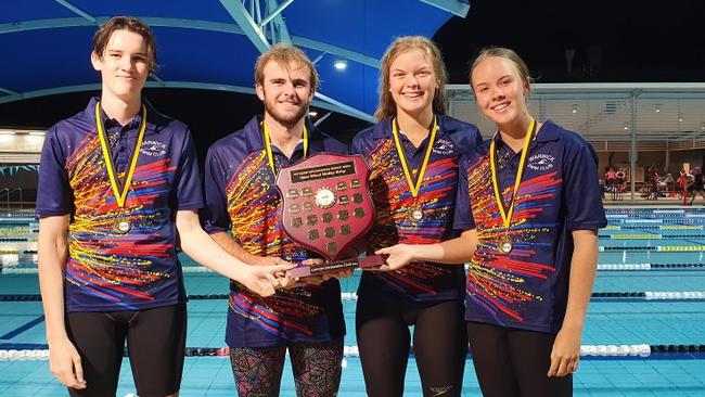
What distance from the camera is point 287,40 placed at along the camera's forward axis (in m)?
7.91

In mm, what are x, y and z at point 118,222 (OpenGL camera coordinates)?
(-630, -66, -1479)

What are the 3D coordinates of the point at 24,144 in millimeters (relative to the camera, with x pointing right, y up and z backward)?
(-9759, 1597, -16328)

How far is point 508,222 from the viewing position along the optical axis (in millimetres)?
1507

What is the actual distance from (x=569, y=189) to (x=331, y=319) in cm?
76

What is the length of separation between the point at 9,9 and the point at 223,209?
22.7 feet

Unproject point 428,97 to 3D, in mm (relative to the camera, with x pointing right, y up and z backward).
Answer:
(230, 305, -1650)

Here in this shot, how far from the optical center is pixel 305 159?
1467 millimetres

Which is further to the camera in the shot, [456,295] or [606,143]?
[606,143]

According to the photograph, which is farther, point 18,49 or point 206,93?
point 206,93

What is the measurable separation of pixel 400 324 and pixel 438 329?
11cm

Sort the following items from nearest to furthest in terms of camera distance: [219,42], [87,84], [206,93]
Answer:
[219,42], [87,84], [206,93]

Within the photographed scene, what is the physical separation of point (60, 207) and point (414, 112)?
1030mm

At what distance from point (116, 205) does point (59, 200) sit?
0.14 meters

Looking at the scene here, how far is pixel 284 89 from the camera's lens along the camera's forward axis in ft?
5.13

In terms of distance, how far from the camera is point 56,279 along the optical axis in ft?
4.74

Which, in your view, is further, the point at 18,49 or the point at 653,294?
the point at 18,49

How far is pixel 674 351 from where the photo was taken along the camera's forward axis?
313cm

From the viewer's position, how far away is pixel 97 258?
4.88ft

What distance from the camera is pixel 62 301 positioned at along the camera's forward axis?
145cm

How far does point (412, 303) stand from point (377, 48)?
6.90 metres

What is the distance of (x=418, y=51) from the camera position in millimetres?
1641

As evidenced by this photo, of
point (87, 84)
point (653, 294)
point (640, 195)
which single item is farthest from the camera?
point (640, 195)
